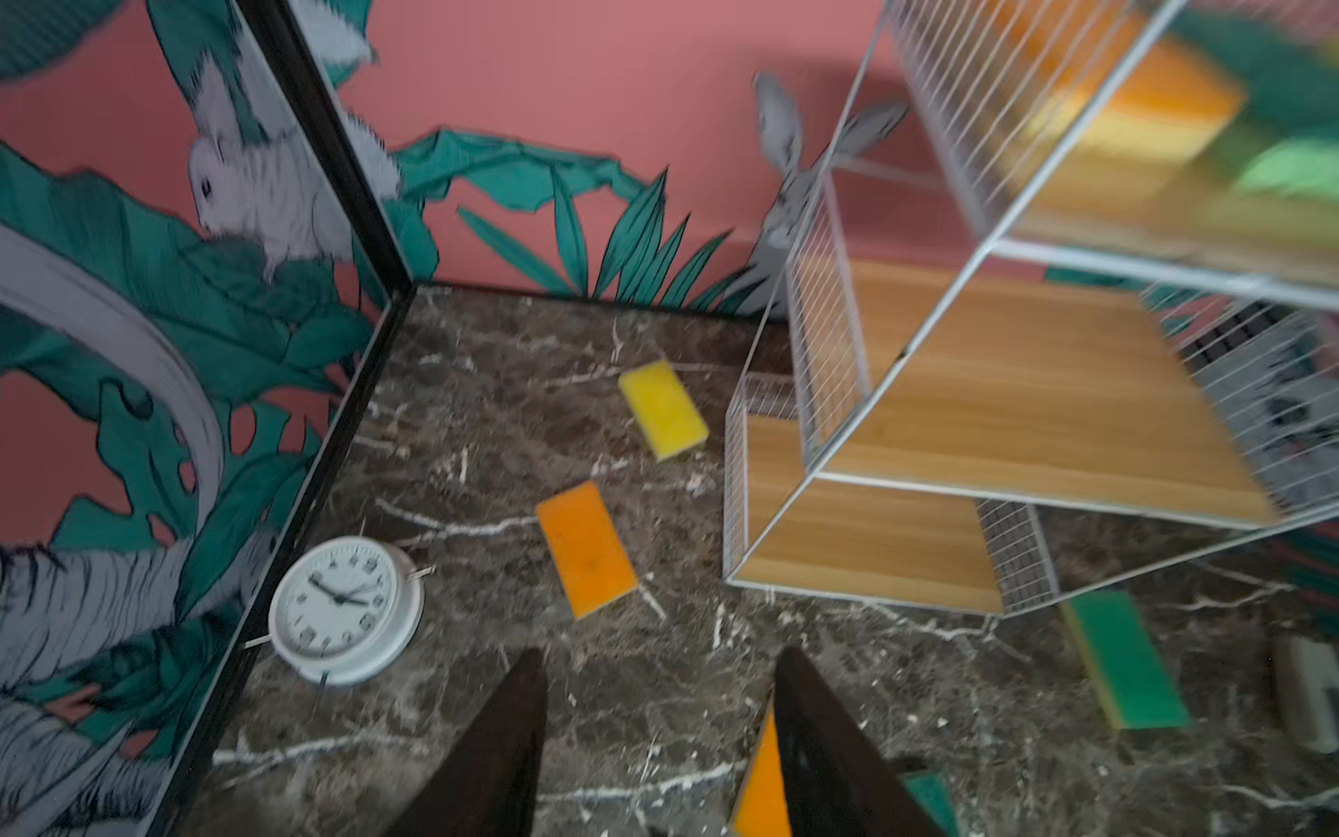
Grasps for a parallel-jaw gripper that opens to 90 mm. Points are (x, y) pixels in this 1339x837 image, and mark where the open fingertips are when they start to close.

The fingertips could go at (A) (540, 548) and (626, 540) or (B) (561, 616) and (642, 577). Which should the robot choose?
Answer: A

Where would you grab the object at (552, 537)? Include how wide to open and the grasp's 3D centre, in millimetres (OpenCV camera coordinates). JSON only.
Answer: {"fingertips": [[545, 568], [623, 531]], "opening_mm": 87, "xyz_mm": [-75, 141, 494]}

